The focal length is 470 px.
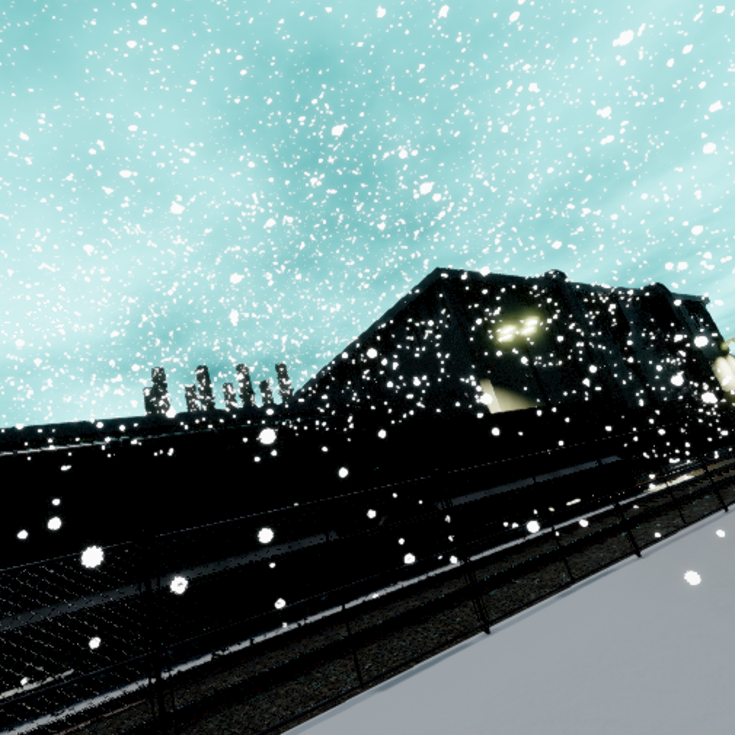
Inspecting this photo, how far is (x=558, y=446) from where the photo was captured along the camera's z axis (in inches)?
701

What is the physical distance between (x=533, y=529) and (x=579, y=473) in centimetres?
1251

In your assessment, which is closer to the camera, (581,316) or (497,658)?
(497,658)

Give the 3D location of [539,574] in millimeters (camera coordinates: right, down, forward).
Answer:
(3078, 3755, 8576)

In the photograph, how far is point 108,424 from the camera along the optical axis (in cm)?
2505

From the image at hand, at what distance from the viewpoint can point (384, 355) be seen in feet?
121

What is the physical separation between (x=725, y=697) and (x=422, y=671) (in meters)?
2.88

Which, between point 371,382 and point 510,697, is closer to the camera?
point 510,697

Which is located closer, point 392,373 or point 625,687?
point 625,687

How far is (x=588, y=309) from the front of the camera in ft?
135

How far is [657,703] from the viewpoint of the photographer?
3.88 m

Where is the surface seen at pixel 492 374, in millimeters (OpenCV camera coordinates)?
(7928, 531, 30467)

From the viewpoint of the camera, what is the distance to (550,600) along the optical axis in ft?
23.8

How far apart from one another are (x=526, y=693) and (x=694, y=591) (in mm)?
3342

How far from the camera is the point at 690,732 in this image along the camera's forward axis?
356 cm

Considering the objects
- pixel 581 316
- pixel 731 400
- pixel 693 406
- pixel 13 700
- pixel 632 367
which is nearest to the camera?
pixel 13 700

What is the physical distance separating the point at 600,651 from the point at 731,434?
50.3 m

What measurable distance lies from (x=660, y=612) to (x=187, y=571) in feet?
26.8

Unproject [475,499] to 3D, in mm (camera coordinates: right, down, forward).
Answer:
(3197, 4015, 14186)

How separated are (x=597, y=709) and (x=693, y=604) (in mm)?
2647

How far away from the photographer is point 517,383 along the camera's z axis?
31.5m

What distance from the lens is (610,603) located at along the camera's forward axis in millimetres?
6345

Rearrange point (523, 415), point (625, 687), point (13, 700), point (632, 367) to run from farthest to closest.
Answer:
point (632, 367) → point (523, 415) → point (625, 687) → point (13, 700)
